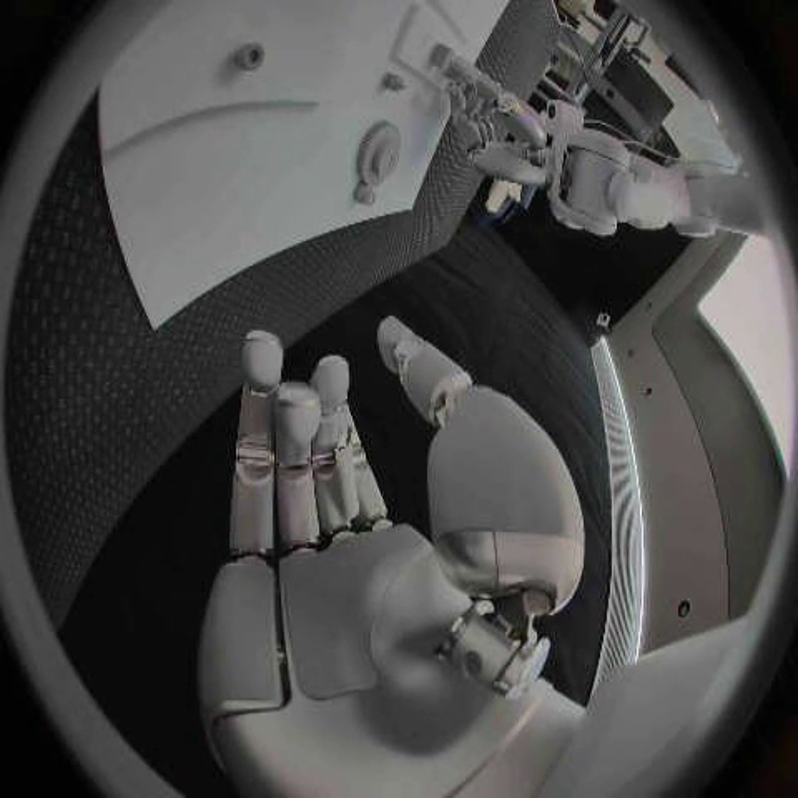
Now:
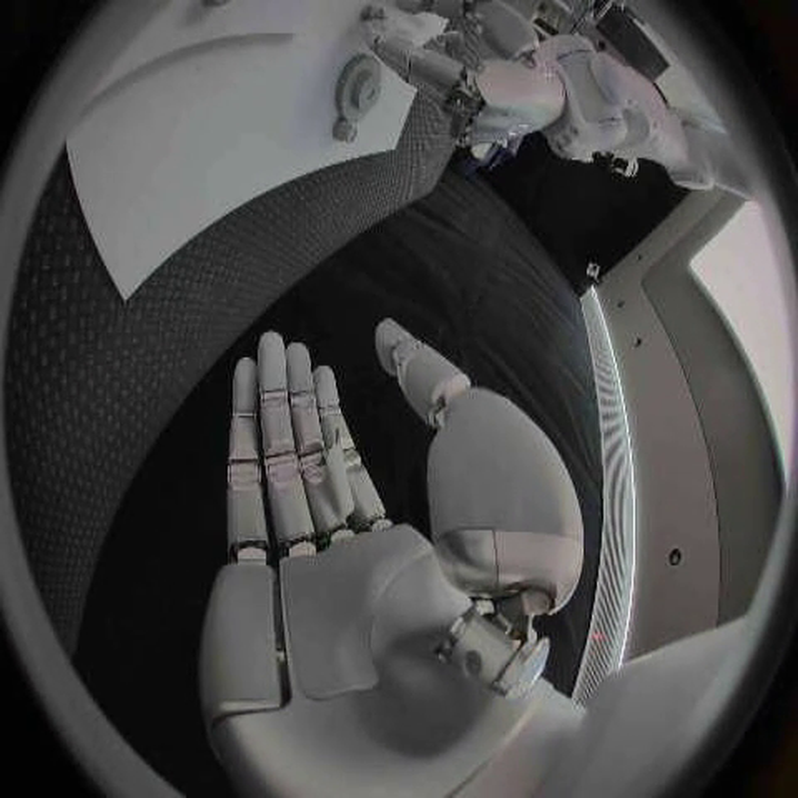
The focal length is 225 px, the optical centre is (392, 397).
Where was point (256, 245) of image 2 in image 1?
[280, 292]
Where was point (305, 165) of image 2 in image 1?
[327, 223]
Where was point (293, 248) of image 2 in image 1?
[313, 297]
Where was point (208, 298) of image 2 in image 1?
[232, 336]
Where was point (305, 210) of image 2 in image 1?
[325, 263]
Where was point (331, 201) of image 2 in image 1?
[350, 256]
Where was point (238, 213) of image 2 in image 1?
[265, 263]
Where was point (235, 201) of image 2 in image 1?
[263, 253]
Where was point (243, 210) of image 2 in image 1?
[270, 261]
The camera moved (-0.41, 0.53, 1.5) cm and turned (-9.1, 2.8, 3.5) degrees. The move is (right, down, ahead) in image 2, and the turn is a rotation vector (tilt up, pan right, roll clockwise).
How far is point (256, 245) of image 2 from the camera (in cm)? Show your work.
Same point in image 1: (280, 292)
Lens distortion: too large to triangulate
Depth ~ 18.8 cm
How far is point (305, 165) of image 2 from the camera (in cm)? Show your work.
Same point in image 1: (327, 223)
Lens distortion: too large to triangulate
Depth ~ 16.9 cm
